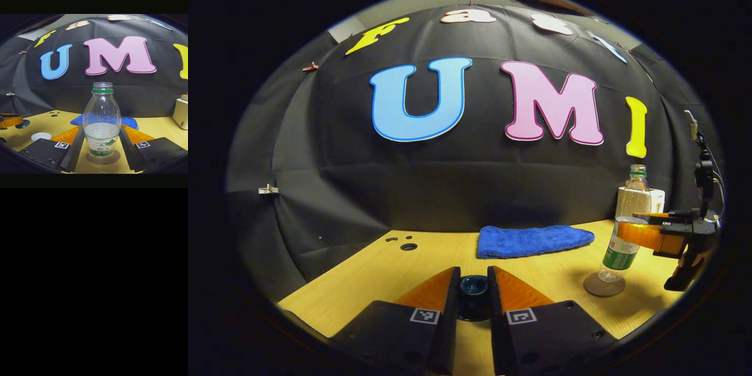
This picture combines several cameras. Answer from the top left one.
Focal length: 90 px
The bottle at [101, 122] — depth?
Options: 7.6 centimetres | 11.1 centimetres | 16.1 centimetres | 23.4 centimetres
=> 11.1 centimetres
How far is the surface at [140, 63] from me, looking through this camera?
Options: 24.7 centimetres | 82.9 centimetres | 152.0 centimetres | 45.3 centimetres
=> 45.3 centimetres
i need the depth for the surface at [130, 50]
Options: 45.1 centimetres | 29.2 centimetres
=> 45.1 centimetres
